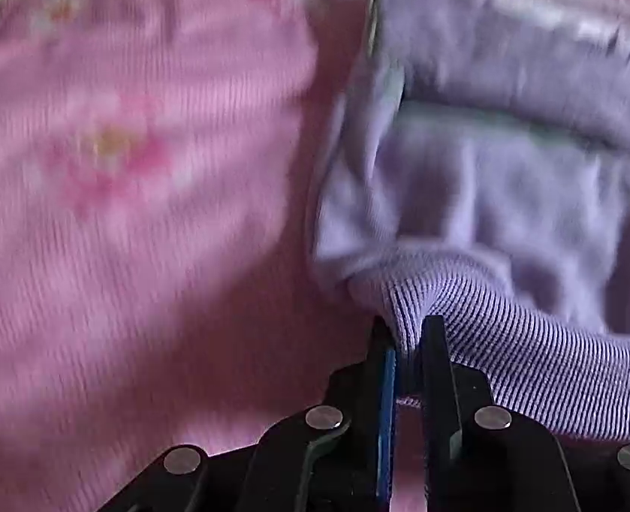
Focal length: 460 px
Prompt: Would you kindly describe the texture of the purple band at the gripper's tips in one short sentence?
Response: It has a ribbed knit texture with fine parallel ridges.

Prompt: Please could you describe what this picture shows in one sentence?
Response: A black gripper is at the ribbed edge of a light purple garment lying on pink fabric with a floral print.

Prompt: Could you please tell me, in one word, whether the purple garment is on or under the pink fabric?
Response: On

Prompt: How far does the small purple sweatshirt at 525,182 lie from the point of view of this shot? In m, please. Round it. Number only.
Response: 0.19

